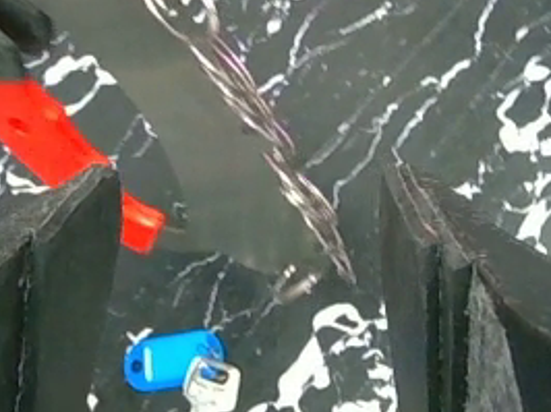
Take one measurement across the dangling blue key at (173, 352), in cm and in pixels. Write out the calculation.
True size ≈ 2.3 cm
Edges: (171, 333), (178, 387)
Apparent size = √((178 − 171)² + (387 − 333)²) = 54 px
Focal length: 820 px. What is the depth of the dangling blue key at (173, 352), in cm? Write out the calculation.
Depth = focal length × true size / apparent size = 820 × 2.3 / 54 = 34.9 cm
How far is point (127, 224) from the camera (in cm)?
24.7
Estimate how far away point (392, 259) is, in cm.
13.2
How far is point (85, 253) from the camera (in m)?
0.122
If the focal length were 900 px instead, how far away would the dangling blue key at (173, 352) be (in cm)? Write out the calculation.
Depth = focal length × true size / apparent size = 900 × 2.3 / 54 = 38.3 cm
